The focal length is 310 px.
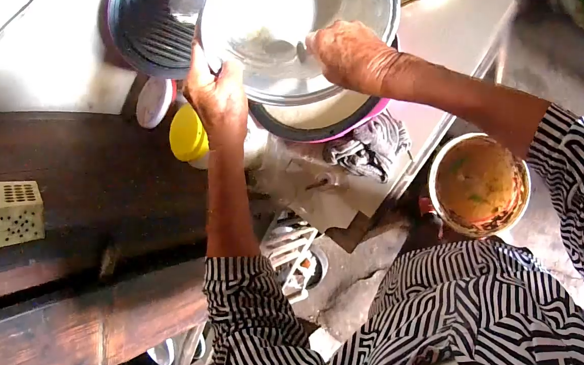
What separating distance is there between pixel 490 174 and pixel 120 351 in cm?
115.6

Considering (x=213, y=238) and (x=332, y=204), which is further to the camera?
(x=332, y=204)

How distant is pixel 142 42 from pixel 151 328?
0.59m

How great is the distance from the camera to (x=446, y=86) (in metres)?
0.24

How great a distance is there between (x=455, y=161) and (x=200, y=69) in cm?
92.1

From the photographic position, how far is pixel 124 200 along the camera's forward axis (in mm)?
466

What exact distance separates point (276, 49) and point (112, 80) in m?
0.50

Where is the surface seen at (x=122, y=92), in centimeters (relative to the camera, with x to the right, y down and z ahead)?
(-45.0, -24.8, 71.5)

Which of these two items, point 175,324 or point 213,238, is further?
point 175,324

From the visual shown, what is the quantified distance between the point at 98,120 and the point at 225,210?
0.60m

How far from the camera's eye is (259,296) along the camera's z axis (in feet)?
1.05

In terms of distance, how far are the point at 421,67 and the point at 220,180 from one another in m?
0.22

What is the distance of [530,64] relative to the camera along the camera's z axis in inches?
34.97

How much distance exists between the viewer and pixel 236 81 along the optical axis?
295 millimetres

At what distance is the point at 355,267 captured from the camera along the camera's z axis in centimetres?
131.6

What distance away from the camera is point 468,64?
648 mm

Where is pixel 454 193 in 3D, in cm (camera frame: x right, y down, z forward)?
(54.1, 2.5, 95.0)

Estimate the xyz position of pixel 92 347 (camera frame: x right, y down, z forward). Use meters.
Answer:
(-0.345, 0.250, 0.387)

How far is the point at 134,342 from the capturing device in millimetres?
488

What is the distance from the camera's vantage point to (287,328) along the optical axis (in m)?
0.32
